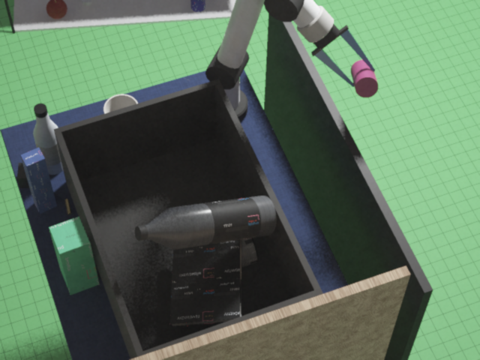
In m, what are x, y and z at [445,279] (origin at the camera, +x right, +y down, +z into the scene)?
(0.645, 0.311, 3.343)

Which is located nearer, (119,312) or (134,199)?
(119,312)

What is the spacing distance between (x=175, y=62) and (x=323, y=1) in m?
0.616

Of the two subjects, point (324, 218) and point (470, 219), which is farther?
point (470, 219)

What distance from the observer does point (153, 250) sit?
2.492 metres

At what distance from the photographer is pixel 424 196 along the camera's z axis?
350.9cm

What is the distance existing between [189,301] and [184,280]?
0.052 meters

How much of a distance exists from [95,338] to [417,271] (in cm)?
72.4

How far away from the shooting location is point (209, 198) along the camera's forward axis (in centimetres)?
257.2

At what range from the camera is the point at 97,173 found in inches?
102.16

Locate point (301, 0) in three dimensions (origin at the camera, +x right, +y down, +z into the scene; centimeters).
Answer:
(13.1, -38.0, 225.4)

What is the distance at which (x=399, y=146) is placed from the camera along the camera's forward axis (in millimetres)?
3615

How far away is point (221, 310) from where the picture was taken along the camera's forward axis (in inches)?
90.83

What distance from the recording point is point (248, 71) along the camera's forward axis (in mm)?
3783

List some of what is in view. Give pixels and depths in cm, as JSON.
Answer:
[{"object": "bottle", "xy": [46, 139], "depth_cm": 248.7}, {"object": "cylinder", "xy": [364, 79], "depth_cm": 234.8}]

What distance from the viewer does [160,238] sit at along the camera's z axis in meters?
2.188

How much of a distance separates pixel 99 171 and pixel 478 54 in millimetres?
1781

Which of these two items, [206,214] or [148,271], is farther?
[148,271]
